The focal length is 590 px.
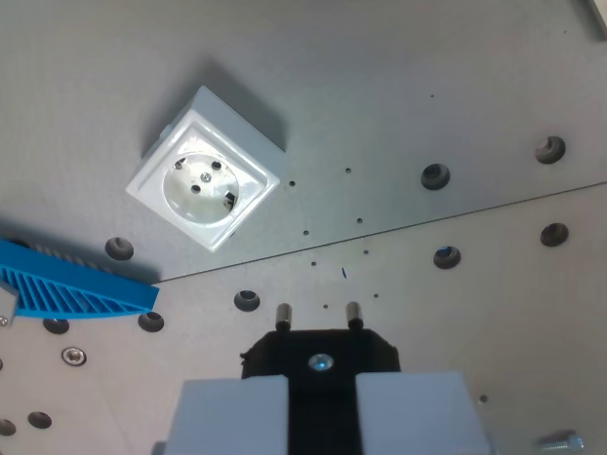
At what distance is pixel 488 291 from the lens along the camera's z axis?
0.42 meters

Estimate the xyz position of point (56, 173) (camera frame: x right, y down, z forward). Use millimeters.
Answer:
(-149, -33, 371)

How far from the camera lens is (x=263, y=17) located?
0.33 m

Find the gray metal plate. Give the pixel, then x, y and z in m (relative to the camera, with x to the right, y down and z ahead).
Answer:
(413, 88), at (0.063, -0.080, 0.349)

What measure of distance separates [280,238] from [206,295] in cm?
6.8

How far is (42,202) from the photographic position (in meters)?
0.38

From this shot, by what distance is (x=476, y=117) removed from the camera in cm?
35.9

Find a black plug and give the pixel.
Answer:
(320, 357)

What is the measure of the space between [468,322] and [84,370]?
27.8cm

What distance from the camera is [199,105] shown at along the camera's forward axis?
31.7 cm

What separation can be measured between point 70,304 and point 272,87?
18.2 cm

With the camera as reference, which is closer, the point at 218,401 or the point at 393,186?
the point at 218,401

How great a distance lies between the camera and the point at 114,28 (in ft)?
1.09

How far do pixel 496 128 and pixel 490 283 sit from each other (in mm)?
111

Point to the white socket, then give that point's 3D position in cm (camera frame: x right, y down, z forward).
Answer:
(204, 179), at (-5.5, -2.7, 33.7)

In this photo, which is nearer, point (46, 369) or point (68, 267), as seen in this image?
point (68, 267)

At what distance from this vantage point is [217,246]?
34.0 centimetres

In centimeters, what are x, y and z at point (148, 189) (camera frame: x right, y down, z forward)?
(-8.1, -2.0, 32.0)

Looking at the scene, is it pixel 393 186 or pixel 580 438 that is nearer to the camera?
pixel 393 186

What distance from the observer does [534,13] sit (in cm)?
33.3
